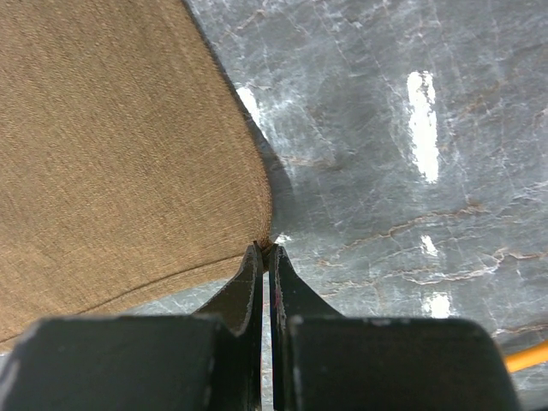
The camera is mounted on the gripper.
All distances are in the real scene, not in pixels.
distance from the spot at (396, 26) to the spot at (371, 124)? Close to 3.5 cm.
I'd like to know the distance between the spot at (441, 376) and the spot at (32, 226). The distance is about 22.9 cm.
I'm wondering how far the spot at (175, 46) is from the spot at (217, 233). About 8.8 cm.
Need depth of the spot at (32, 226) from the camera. About 19.7 cm.
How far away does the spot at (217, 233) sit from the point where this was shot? The depth is 17.2 cm.
